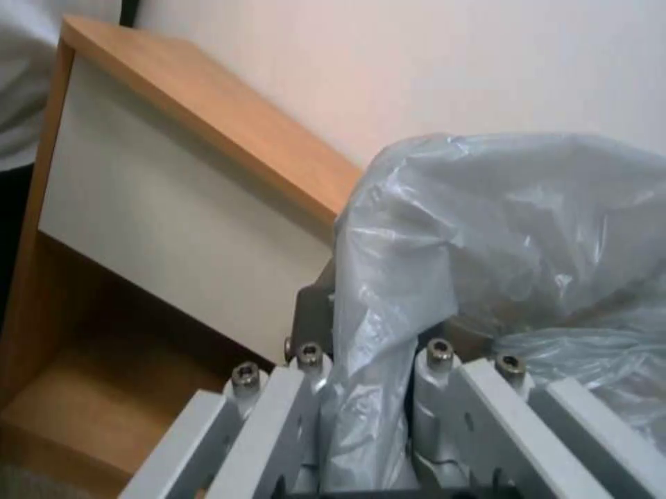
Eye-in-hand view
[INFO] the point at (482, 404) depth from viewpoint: 8 centimetres
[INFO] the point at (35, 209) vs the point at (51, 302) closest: the point at (35, 209)
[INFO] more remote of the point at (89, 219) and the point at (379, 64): the point at (379, 64)
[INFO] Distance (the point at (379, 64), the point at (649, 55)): 52 centimetres
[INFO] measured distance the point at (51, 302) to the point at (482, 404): 52 centimetres
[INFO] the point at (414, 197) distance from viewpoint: 12 centimetres
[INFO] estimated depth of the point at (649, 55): 65 centimetres
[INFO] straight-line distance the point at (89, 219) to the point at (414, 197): 36 centimetres
